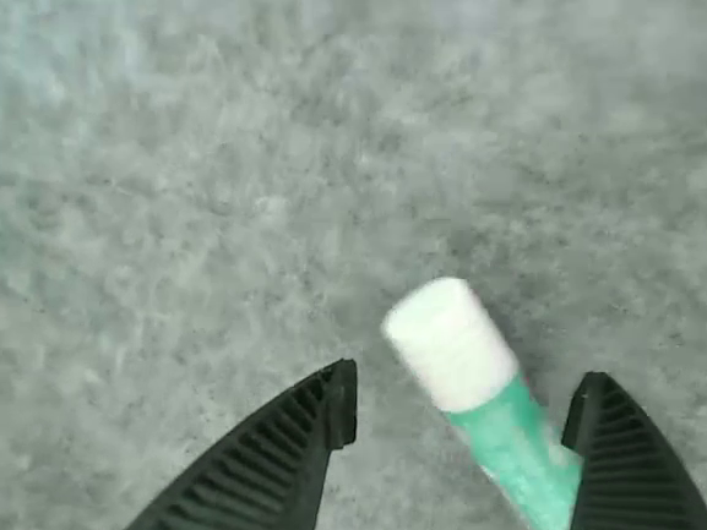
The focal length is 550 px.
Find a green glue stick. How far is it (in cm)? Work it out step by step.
Position in the image: (442, 332)
Edges: (465, 441), (531, 394)
Size in pixels = √((531 − 465)² + (441 − 394)²) = 81 px
Real size ≈ 1.7 cm
Distance = focal length × real size / size in pixels = 550 × 1.7 / 81 = 11.5 cm
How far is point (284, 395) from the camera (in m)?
0.113
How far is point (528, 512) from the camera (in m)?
0.115
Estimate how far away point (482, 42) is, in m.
0.104
